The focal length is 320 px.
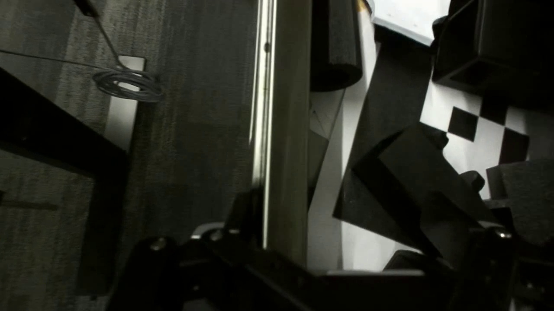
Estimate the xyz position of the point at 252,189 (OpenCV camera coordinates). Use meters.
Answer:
(-0.012, 0.015, 0.151)

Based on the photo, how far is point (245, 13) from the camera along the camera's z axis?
3.165 ft

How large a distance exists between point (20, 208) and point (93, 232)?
7.90 inches

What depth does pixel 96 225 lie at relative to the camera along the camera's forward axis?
75.4cm

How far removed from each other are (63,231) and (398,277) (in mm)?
902

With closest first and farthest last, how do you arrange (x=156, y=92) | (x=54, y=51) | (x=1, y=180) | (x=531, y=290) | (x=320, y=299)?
(x=320, y=299) < (x=531, y=290) < (x=156, y=92) < (x=1, y=180) < (x=54, y=51)

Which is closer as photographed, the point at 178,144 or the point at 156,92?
the point at 156,92

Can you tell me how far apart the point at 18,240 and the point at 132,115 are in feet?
1.31

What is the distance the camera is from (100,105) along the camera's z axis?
0.85 metres

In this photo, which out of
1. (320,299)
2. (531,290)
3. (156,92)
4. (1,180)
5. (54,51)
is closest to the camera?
(320,299)

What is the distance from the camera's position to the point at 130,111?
811 mm

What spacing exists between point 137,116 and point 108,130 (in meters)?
0.09

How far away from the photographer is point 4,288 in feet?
2.44

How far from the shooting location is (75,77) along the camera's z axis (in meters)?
0.86

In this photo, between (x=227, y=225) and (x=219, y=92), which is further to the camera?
(x=219, y=92)

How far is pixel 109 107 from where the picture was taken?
2.811ft

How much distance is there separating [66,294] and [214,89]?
0.63 m

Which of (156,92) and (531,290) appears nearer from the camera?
(531,290)

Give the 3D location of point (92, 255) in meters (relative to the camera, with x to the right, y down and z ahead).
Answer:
(-0.437, 0.230, 0.745)

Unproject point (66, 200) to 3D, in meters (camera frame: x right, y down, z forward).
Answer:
(-0.531, 0.108, 0.796)

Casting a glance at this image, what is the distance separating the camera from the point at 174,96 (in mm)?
885

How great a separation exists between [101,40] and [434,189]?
975mm

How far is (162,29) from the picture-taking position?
918 mm
